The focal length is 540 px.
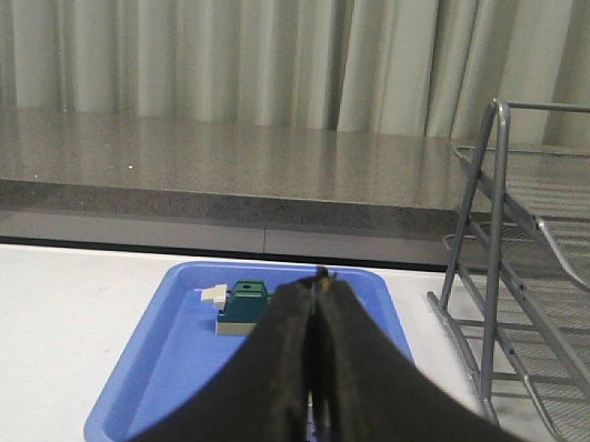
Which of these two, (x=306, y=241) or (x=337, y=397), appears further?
(x=306, y=241)

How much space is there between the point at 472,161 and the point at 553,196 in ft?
0.416

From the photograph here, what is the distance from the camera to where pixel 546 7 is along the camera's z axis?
1168mm

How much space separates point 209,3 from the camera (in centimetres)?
119.8

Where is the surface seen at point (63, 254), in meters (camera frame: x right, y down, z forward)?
(-0.312, 0.045, 0.755)

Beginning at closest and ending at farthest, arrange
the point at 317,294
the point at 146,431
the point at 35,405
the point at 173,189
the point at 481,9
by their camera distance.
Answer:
1. the point at 146,431
2. the point at 317,294
3. the point at 35,405
4. the point at 173,189
5. the point at 481,9

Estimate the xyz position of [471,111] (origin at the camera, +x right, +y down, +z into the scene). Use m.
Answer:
(0.416, -0.258, 1.264)

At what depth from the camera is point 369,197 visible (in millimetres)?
775

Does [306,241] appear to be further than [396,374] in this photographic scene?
Yes

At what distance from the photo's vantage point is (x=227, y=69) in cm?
127.7

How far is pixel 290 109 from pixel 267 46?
16.4 cm

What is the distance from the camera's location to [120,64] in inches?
51.71

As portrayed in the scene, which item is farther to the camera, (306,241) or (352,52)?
(352,52)

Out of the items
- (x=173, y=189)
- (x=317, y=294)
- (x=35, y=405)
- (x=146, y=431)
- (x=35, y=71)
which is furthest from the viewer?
(x=35, y=71)

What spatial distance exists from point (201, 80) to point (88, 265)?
0.672m

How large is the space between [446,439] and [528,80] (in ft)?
4.348

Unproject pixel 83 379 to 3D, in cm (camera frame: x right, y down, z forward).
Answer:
(-18.9, 14.1, 50.6)

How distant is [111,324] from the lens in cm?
59.6

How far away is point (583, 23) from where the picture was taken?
3.972 feet

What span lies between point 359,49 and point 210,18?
344 millimetres

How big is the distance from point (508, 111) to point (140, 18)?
3.289 feet

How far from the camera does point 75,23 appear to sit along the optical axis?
4.063 feet

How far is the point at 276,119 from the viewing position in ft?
4.285
